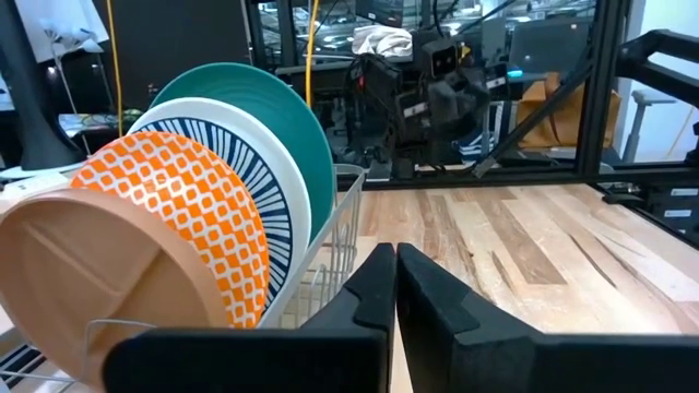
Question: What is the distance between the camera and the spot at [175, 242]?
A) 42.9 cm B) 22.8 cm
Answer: B

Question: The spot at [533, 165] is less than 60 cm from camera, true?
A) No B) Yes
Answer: A

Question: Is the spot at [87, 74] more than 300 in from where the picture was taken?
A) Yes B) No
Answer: B

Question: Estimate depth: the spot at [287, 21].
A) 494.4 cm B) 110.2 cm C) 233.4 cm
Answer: B

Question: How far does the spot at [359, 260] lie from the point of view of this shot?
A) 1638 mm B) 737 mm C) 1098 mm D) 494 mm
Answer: D

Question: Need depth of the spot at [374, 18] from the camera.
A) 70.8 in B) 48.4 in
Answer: B

